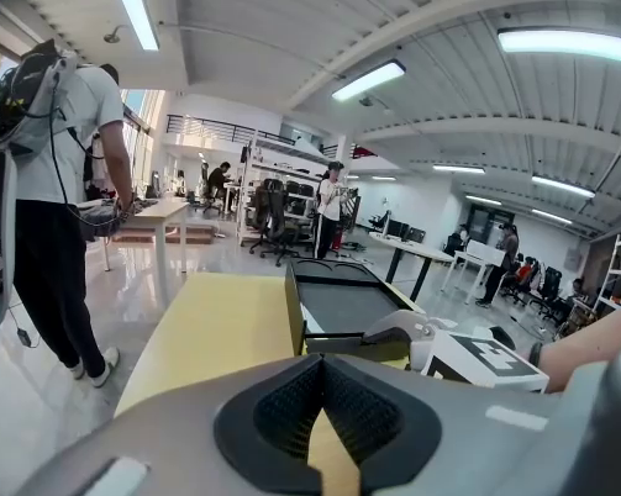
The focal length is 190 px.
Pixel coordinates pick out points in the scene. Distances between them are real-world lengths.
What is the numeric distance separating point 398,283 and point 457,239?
5.821m

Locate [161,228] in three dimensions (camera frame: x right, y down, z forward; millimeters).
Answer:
(-1412, -208, 1530)

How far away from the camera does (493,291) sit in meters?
4.402

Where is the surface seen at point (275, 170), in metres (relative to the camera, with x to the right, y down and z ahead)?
(-0.998, -2.225, 5.209)

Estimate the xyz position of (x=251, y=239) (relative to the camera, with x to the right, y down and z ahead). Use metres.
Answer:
(-1.818, -0.263, 5.646)

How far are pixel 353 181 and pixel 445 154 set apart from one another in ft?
15.504

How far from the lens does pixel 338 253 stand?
6.361 m

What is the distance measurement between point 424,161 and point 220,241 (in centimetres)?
897.5

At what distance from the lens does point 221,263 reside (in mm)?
3944

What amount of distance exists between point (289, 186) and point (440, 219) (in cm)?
675.7

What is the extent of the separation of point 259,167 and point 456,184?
29.278ft

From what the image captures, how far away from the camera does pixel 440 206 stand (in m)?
7.408

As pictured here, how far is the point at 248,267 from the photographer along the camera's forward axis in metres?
4.037

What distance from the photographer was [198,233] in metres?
4.929

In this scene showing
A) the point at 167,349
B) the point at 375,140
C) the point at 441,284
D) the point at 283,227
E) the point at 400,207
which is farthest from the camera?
the point at 400,207

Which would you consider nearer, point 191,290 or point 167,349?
point 167,349

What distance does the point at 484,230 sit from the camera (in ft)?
23.652

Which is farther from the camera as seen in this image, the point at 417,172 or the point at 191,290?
the point at 417,172

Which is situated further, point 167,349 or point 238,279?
point 238,279

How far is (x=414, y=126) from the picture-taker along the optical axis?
4.706 metres

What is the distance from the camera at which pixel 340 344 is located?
0.361m

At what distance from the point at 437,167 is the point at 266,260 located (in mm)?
6996

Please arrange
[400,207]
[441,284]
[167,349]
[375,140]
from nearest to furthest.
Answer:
1. [167,349]
2. [441,284]
3. [375,140]
4. [400,207]
